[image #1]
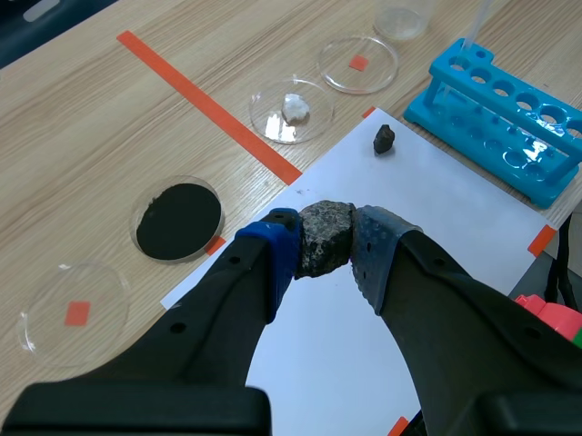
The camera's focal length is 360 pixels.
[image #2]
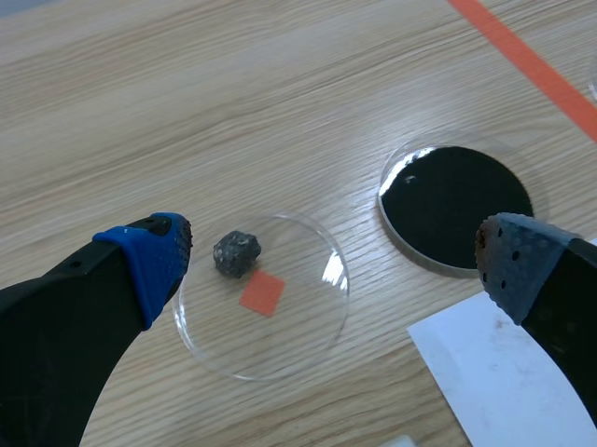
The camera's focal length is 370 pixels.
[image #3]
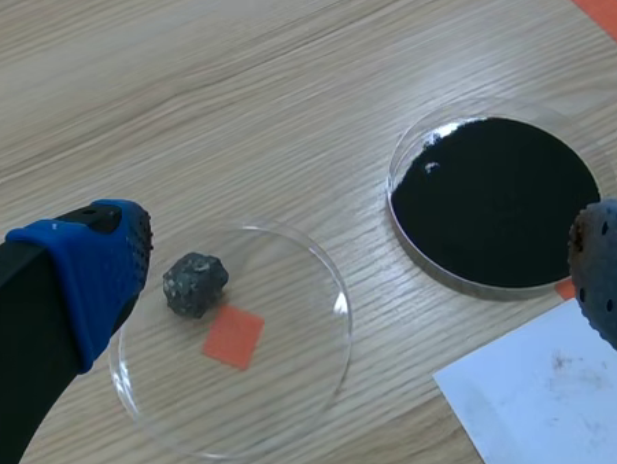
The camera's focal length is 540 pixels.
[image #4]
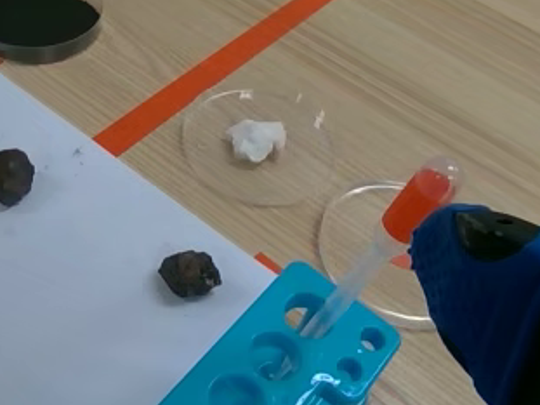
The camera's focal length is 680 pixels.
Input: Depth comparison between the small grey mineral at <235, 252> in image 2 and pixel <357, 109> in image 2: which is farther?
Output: pixel <357, 109> in image 2
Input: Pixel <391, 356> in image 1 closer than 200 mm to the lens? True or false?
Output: false
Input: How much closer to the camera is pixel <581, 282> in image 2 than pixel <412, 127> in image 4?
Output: 358 mm
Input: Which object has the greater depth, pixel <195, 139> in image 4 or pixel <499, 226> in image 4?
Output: pixel <195, 139> in image 4
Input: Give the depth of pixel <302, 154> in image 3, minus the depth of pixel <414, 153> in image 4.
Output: -180 mm
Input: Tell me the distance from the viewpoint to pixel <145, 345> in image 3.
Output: 207 mm
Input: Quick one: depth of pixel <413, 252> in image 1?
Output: 102 mm
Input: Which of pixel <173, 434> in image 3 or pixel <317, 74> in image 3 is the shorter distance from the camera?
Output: pixel <173, 434> in image 3
